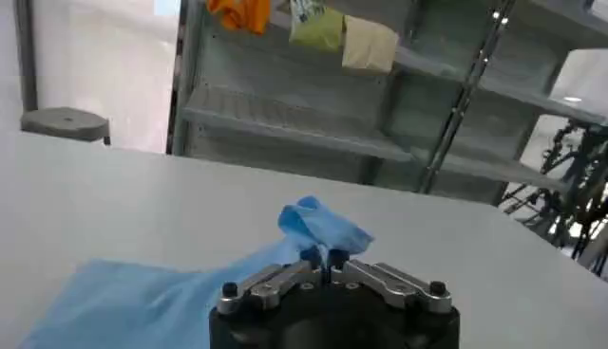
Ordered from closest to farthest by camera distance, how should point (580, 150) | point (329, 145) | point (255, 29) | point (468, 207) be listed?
1. point (468, 207)
2. point (255, 29)
3. point (329, 145)
4. point (580, 150)

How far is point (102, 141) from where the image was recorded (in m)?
1.42

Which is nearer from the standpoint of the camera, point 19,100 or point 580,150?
point 19,100

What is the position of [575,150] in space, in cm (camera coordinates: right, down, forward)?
(159.0, -16.6, 182.9)

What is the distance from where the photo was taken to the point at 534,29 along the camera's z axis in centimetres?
154.9

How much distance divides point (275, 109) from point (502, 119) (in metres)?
1.29

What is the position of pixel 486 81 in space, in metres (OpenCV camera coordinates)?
(0.718, -0.385, 1.228)

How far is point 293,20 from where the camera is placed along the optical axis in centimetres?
96.9

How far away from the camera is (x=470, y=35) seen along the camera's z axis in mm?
1107

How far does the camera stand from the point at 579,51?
169.0cm

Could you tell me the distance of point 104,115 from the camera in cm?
150.5

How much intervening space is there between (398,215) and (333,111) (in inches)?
40.55

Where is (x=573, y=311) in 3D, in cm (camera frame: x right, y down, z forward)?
(38.5, 19.1, 44.7)

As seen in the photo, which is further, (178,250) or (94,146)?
(94,146)

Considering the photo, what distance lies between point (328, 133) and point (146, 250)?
970mm

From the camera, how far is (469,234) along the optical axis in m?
0.59

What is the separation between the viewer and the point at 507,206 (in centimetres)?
215.1

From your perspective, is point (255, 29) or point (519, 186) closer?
point (255, 29)

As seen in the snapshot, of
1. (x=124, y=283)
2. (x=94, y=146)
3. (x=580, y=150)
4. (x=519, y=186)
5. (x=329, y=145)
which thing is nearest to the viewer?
(x=124, y=283)

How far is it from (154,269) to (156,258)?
27mm

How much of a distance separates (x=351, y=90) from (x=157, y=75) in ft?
3.02

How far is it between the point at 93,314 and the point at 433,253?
17.35 inches

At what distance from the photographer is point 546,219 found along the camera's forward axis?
185.0 cm
